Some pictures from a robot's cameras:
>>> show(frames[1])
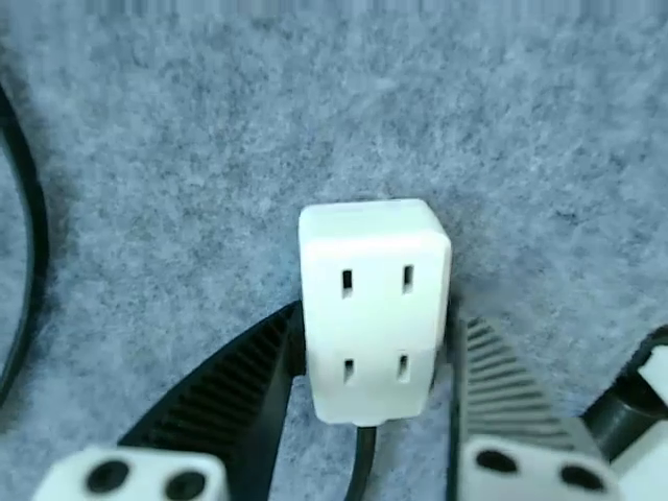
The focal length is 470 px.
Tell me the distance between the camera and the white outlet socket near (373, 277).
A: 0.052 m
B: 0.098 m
B
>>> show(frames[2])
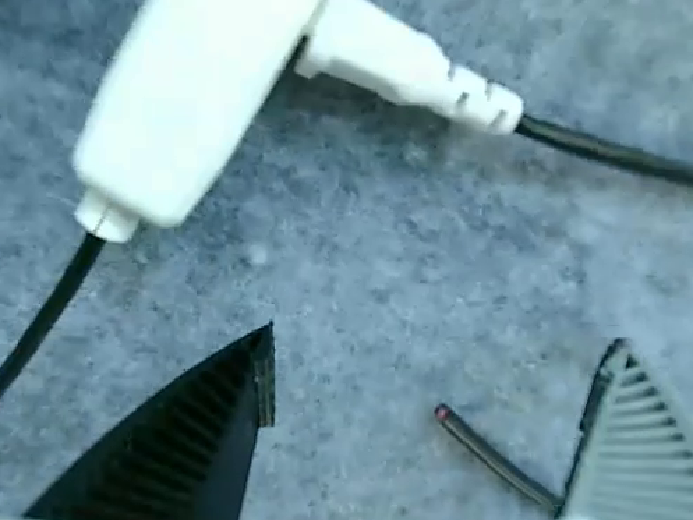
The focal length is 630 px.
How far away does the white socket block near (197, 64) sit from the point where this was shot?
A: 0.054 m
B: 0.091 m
B
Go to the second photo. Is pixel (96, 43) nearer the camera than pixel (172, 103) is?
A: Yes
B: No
B
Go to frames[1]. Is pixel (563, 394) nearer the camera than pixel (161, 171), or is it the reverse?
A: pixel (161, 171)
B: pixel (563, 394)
A
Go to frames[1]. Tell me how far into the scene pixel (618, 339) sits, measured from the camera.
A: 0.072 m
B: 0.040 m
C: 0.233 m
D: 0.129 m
D
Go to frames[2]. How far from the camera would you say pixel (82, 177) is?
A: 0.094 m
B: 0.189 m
A
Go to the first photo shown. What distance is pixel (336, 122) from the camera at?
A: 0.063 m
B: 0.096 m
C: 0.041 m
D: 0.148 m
B
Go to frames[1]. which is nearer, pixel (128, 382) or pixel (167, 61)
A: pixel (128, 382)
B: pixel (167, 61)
B
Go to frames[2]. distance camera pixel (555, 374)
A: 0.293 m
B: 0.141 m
B
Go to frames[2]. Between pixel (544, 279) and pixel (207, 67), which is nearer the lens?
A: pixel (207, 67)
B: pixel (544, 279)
A
